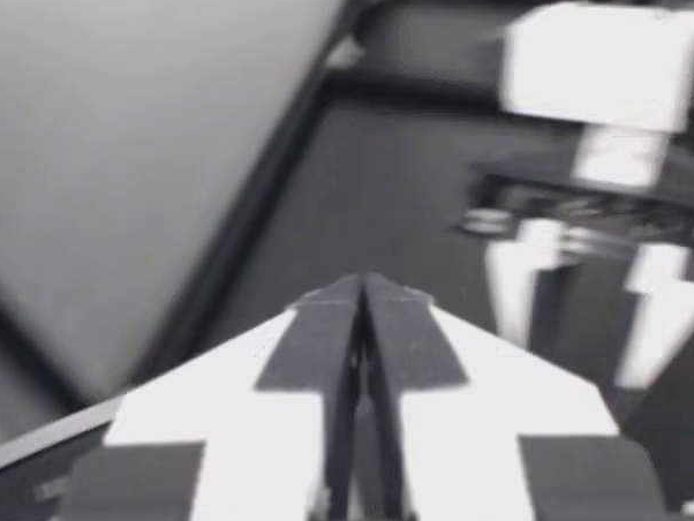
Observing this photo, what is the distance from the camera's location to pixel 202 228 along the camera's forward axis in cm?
58.8

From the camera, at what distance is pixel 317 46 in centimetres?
67.5

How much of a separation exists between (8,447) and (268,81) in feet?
1.423

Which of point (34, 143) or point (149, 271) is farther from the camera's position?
point (149, 271)

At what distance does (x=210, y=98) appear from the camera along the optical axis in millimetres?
551

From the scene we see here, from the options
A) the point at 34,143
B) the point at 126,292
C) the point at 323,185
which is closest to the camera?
the point at 34,143

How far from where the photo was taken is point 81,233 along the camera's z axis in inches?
18.34

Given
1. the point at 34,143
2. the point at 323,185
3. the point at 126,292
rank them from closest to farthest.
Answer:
the point at 34,143
the point at 126,292
the point at 323,185

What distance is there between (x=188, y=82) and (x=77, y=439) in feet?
1.113

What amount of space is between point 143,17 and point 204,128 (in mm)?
107

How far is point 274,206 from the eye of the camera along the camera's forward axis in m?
0.648

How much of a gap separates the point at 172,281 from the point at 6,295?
0.537 ft

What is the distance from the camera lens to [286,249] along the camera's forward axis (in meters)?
0.620

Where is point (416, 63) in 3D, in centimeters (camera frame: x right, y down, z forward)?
(6.4, -18.1, 67.6)

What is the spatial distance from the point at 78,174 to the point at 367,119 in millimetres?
299

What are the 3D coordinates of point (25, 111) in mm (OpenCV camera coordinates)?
(-173, -81, 402)

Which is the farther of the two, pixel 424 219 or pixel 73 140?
pixel 424 219

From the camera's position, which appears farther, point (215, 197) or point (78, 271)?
point (215, 197)

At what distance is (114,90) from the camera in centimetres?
45.9

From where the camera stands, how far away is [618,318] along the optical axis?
54.2cm

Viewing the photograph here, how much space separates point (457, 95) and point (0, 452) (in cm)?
50.2

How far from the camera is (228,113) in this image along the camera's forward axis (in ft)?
1.896

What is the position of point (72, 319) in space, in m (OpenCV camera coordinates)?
(-0.176, 0.038, 0.477)
